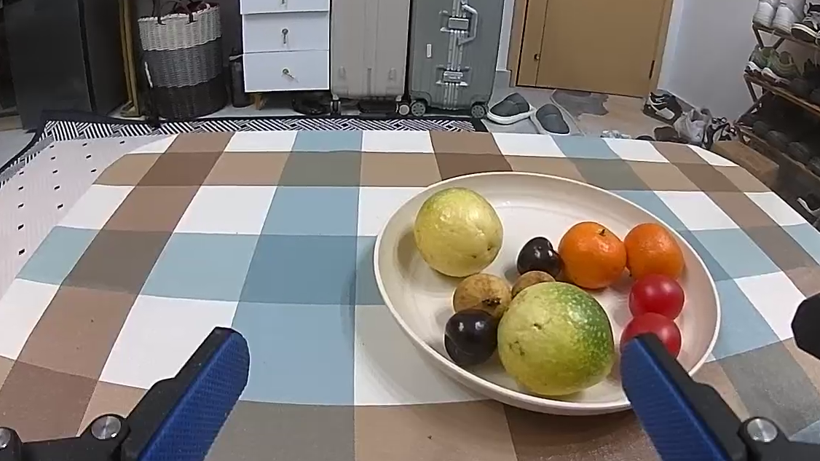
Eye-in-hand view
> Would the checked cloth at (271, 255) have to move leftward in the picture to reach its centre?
no
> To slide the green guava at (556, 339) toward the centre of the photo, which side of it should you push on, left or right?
right
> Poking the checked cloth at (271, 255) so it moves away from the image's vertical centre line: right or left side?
right
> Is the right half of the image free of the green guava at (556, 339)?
no
